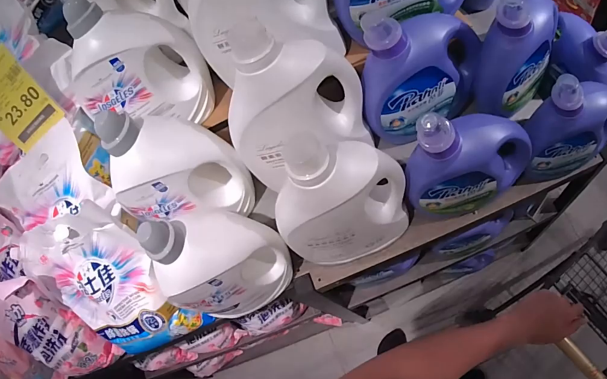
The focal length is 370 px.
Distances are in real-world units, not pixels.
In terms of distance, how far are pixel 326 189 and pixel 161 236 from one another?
0.244 meters

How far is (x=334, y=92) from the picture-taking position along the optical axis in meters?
0.597

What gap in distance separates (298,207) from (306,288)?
0.955ft

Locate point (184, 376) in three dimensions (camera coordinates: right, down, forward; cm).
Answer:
(-57.3, 80.4, 145.7)

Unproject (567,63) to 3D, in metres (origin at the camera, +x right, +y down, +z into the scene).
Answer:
(0.531, -0.285, 0.601)

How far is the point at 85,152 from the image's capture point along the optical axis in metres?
0.610

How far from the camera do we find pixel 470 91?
64.3 cm

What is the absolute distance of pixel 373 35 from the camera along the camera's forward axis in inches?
19.43

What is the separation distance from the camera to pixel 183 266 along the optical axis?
0.526m

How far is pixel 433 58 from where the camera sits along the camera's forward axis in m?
0.518

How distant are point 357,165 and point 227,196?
0.281m

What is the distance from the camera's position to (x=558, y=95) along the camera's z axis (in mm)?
479

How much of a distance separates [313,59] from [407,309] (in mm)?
1271

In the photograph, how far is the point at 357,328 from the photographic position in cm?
146.5

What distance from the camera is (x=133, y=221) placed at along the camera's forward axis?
66.7 cm

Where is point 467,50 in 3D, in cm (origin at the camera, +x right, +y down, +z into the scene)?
(27.8, -25.5, 58.2)
